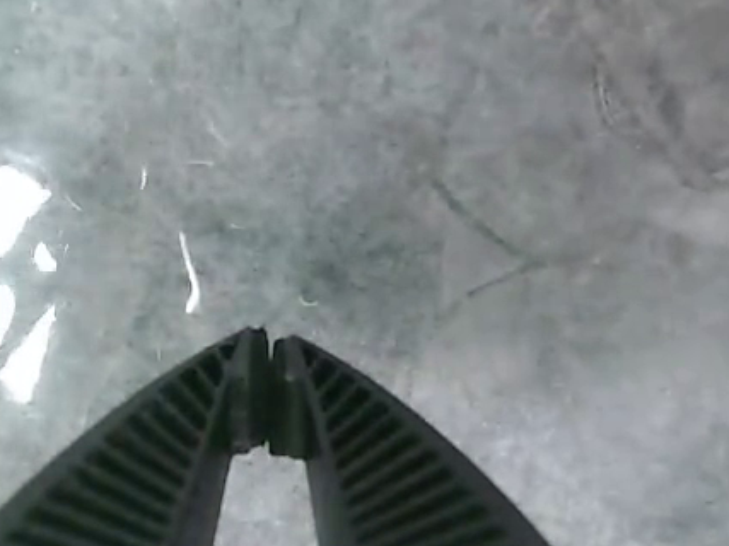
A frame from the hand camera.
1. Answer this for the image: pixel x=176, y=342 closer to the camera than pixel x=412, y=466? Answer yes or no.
No
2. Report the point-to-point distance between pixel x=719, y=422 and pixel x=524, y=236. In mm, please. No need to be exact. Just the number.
51
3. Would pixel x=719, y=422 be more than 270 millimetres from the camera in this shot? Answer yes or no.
No
